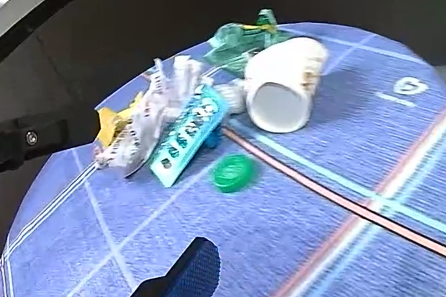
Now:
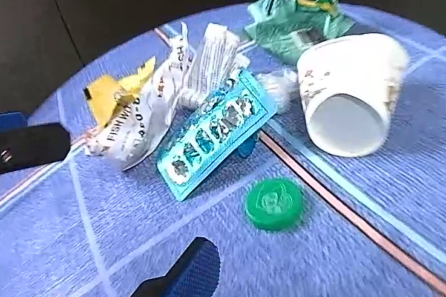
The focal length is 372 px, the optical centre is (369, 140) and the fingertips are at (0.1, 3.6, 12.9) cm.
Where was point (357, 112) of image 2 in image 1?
[282, 95]
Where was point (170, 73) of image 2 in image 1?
[153, 98]
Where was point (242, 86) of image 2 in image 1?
[205, 96]
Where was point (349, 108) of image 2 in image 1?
[276, 93]
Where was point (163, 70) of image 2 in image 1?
[147, 97]
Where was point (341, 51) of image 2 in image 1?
[271, 56]
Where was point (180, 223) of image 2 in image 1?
[168, 201]
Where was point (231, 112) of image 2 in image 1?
[198, 116]
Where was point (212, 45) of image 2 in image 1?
[180, 71]
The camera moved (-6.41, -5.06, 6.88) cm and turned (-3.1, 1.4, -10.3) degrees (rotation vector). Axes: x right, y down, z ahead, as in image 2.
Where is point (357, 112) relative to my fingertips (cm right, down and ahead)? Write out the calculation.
Same point in image 1: (282, 95)
Lens distortion: small
Corrected for the turn = (282, 95) rotated by (3.1, -1.4, 10.3) degrees = (283, 58)
Shift in x = 283 - 357 = -74 px
Pixels from centre = 283 - 369 = -86 px
Depth = (focal length * move right - pixels from centre * move ahead) / shift = (372 * (-6.41) - (-86) * 6.88) / (-74) = (-2384.52 - (-591.68)) / (-74) = -1792.84 / (-74) = 24.2 cm
Right of the camera = (x - centre x) * depth / focal length = (357 - 369) * 24.2 / 372 = -0.8 cm
Down from the camera = (y - centre y) * depth / focal length = (112 - 140) * 24.2 / 372 = -1.8 cm
From the fingertips = (right, down, depth) - fingertips = (-0.8, -1.8, 24.2) - (0.1, 3.6, 12.9) = (-0.9, -5.4, 11.3) cm
Is that point where the fingertips would close? no
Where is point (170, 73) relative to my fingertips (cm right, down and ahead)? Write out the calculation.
Same point in image 1: (153, 98)
Lens distortion: too large to triangulate
Depth by eye ~ 27.2 cm
Right of the camera ~ -16.4 cm
Down from the camera ~ -5.5 cm
From the fingertips = (right, down, depth) - fingertips = (-16.4, -5.5, 27.2) - (0.1, 3.6, 12.9) = (-16.5, -9.1, 14.3) cm
Is that point where the fingertips would close? no
